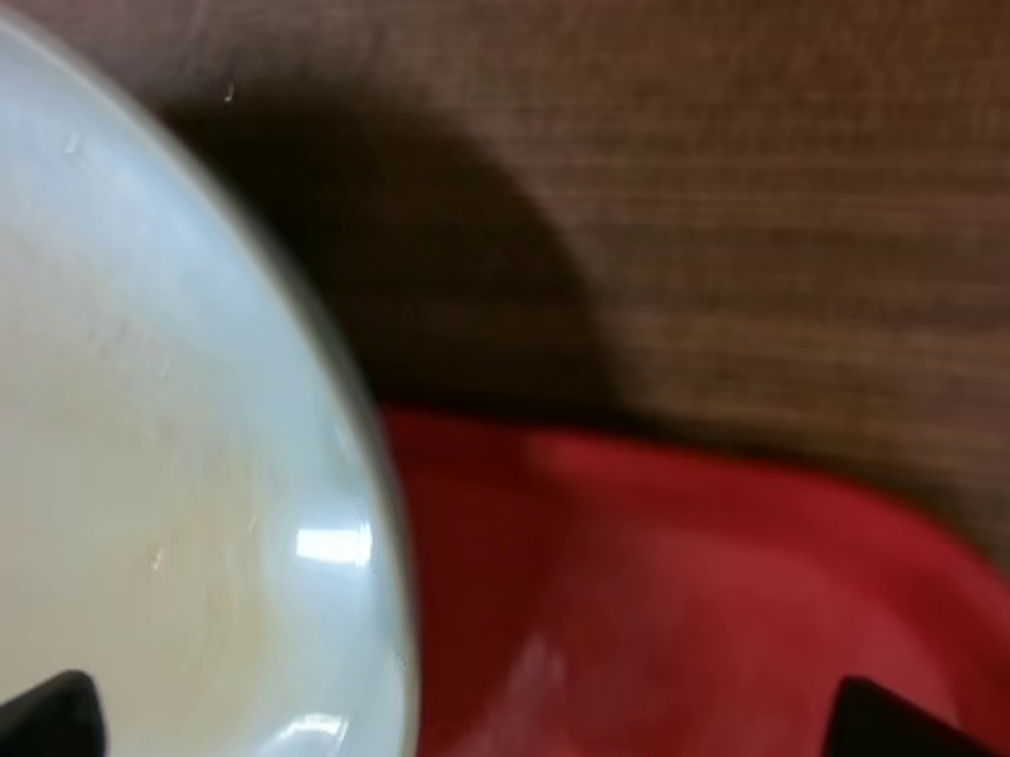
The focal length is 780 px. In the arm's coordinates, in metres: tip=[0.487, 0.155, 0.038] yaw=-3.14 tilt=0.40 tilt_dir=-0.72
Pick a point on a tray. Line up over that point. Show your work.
Tray: pixel (734, 645)
Spot straight below the gripper: (532, 596)
Error right in the image ≈ 0.033 m
Error up in the image ≈ -0.004 m
Image right, in the arm's axes = (cos(yaw), sin(yaw)) = (cos(-3.14), sin(-3.14)) = (-1.000, -0.002)
Image up, in the arm's axes = (-sin(yaw), cos(yaw)) = (0.002, -1.000)
Move = error right · image right + error up · image up = 0.033 · (-1.000, -0.002) + (-0.004) · (0.002, -1.000) = (-0.033, 0.004) m
Target = tip + move = (0.487, 0.155) + (-0.033, 0.004) = (0.454, 0.159) m
Length of the move = √((-0.033)² + 0.004²) = 0.033 m
Already lined up (within 0.02 m)? 0.033 ≥ 0.02, so no
